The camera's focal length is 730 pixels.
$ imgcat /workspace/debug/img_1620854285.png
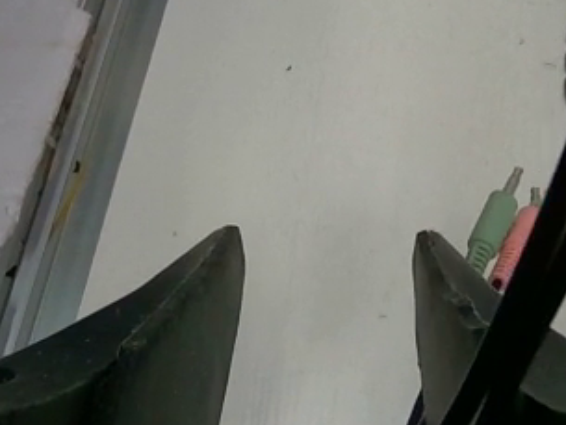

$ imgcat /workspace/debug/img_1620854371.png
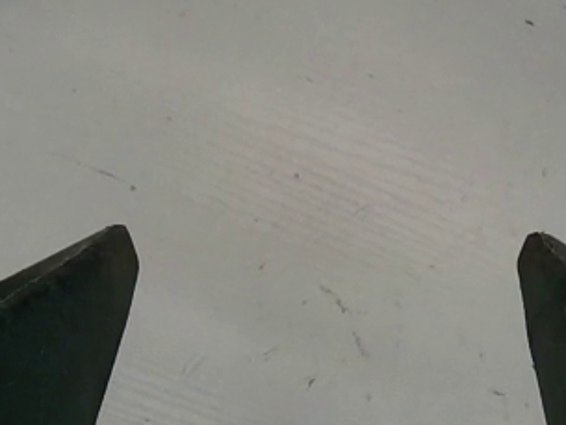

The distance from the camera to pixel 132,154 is 331 mm.
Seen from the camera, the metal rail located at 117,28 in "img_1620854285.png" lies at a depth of 405 mm.
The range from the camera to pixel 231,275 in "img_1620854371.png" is 325 mm.
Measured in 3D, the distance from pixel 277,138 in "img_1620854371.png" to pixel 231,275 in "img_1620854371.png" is 65 mm.
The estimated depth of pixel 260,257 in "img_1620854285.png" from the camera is 325 mm.
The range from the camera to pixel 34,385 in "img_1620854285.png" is 74 mm.
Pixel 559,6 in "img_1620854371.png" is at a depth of 335 mm.
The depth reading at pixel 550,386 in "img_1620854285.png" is 73 mm.
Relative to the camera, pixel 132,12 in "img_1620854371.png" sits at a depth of 339 mm.
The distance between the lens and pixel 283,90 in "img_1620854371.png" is 333 mm.
